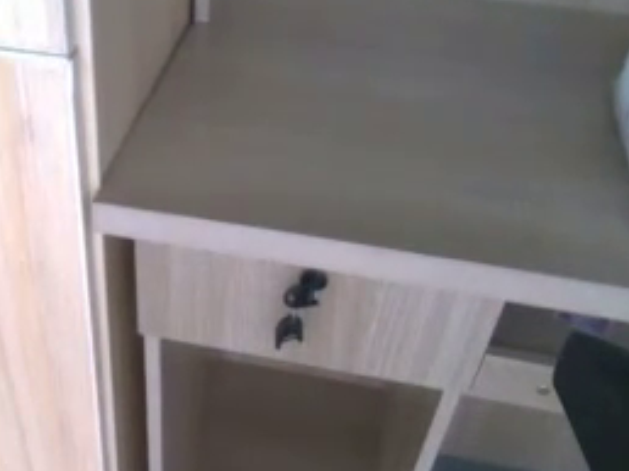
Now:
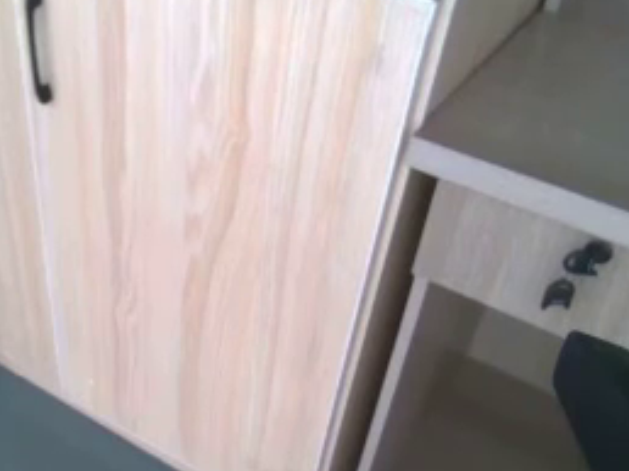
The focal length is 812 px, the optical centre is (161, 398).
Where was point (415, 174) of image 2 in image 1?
[109, 239]
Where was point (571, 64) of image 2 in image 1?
[236, 79]
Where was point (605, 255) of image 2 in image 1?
[321, 282]
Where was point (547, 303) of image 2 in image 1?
[281, 339]
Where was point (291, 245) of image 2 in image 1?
[4, 333]
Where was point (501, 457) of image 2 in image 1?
[285, 456]
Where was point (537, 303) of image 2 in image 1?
[271, 341]
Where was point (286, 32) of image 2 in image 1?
out of view
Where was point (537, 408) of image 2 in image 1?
[306, 395]
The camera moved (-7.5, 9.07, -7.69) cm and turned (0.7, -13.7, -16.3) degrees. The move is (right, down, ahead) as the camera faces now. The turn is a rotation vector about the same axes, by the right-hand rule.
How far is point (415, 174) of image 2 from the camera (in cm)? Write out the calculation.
In image 1: (109, 239)
Lens distortion: small
With the camera's turn undone = (109, 239) rotated by (-0.7, 13.7, 16.3) degrees = (349, 266)
Parallax in y = 266 − 174 = 92 px
Pixels from centre = 266 − 398 = -132 px
Depth = (focal length × move down − pixels from centre × move ahead) / parallax = (812 × 9.07 − (-132) × (-7.69)) / 92 = (7364.84 − 1015.08) / 92 = 6349.76 / 92 = 69.0 cm
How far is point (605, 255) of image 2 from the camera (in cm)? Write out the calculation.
In image 1: (321, 282)
Lens distortion: small
With the camera's turn undone = (321, 282) rotated by (-0.7, 13.7, 16.3) degrees = (562, 365)
Parallax in y = 365 − 255 = 110 px
Pixels from centre = 365 − 398 = -33 px
Depth = (focal length × move down − pixels from centre × move ahead) / parallax = (812 × 9.07 − (-33) × (-7.69)) / 110 = (7364.84 − 253.77) / 110 = 7111.07 / 110 = 64.6 cm
